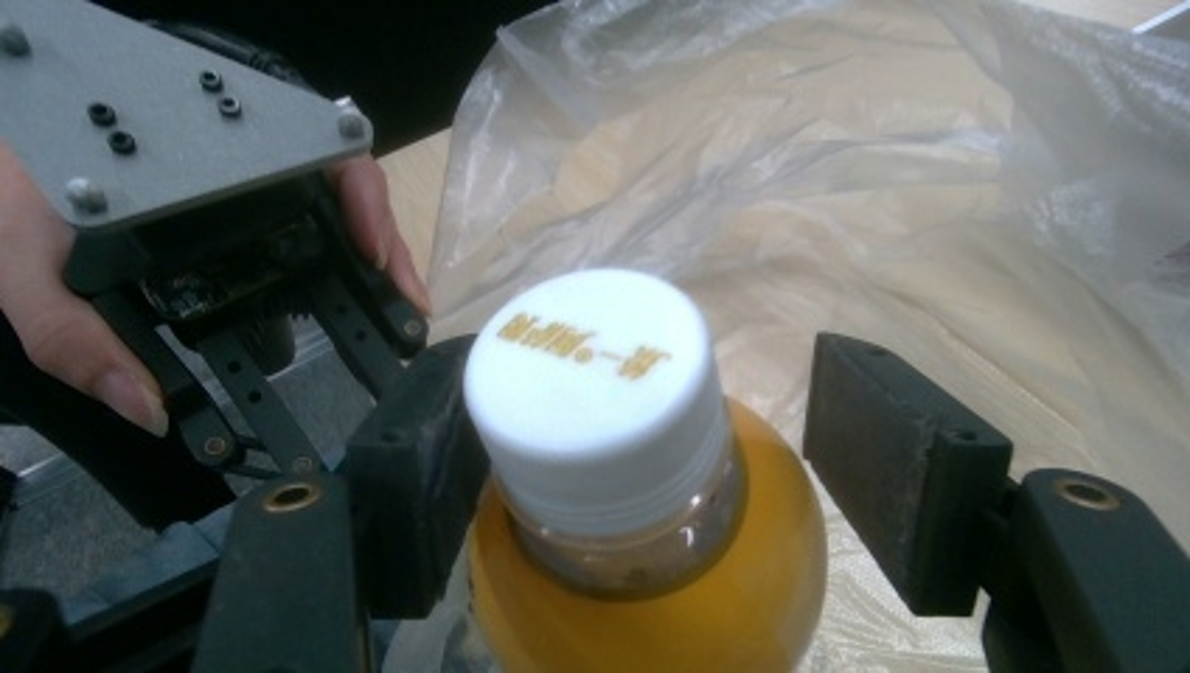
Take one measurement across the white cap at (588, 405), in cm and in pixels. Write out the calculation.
Physical size ≈ 2.7 cm
Edge pixels: (480, 433), (717, 373)
Size in pixels = √((717 − 480)² + (433 − 373)²) = 244 px
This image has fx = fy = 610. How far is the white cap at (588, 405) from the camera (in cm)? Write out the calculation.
Distance from the camera = focal length × physical size / size in pixels = 610 × 2.7 / 244 = 6.8 cm
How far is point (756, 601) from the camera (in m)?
0.070
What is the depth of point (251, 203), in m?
0.168
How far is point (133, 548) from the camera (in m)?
1.086
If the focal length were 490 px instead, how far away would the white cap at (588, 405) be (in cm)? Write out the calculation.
Distance from the camera = focal length × physical size / size in pixels = 490 × 2.7 / 244 = 5.4 cm
